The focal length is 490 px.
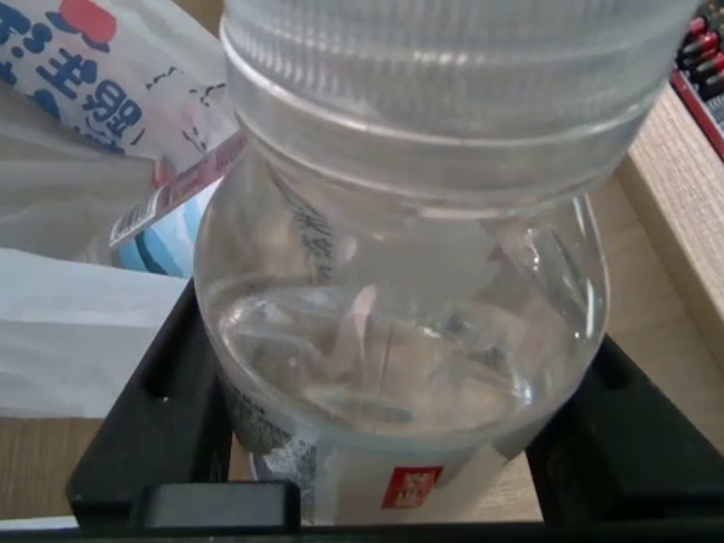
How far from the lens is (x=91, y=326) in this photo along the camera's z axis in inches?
6.95

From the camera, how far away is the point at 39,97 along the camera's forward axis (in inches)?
9.54

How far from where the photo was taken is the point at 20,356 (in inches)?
6.54

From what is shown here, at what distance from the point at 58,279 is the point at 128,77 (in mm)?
145

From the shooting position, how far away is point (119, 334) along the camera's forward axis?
0.182m

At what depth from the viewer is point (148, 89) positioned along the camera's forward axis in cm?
27.1

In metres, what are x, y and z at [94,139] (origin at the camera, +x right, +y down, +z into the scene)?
(-0.153, -0.076, 0.268)

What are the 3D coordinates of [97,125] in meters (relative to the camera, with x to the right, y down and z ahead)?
(-0.151, -0.083, 0.267)

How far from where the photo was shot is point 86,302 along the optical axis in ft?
0.580

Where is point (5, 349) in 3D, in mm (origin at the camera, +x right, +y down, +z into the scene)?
(-126, 28, 163)

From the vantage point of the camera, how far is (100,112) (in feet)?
0.869

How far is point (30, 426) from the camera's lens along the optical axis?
19.1 centimetres

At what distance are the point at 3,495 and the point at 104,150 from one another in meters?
0.186

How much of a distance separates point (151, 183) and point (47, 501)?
0.183 m

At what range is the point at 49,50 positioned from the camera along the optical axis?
23.4 centimetres
